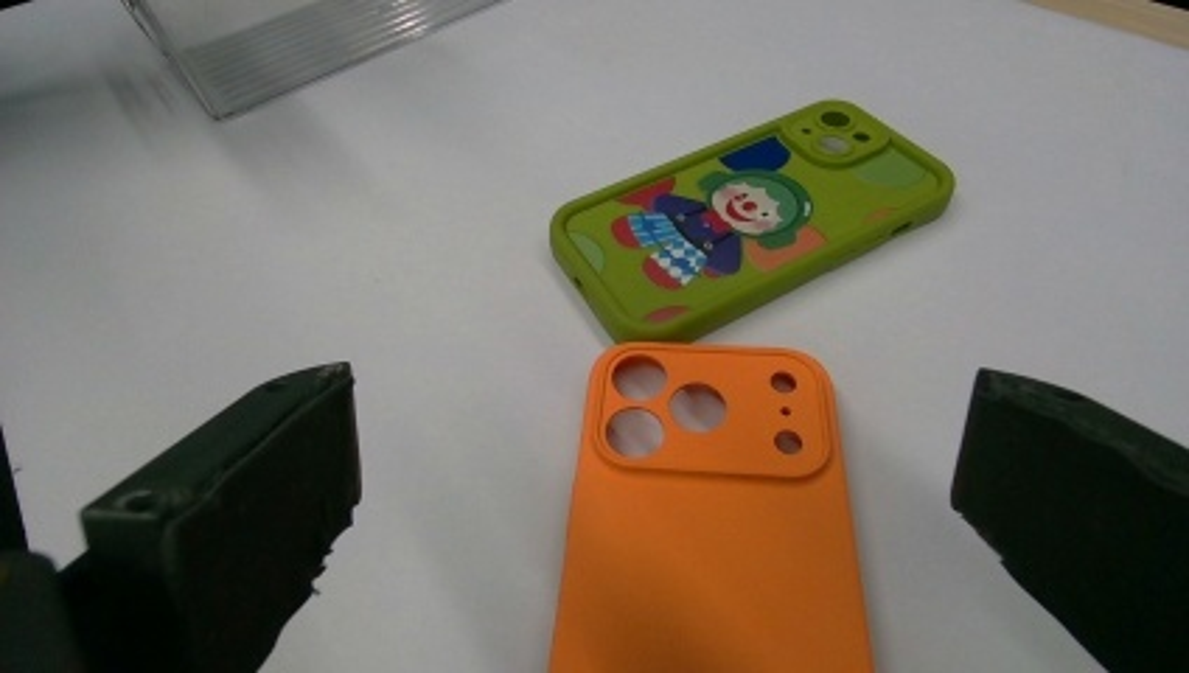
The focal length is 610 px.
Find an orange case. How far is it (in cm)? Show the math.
Pixel: (710, 584)
Opposite edges: (573, 508), (848, 508)
Apparent span = 848 - 573 = 275 px
Real span ≈ 7.3 cm
Depth = focal length * real span / apparent span = 610 * 7.3 / 275 = 16.2 cm
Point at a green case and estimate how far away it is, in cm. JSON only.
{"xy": [688, 245], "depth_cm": 22.4}
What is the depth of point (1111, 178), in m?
0.241
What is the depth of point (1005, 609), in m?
0.153
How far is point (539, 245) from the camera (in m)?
0.246
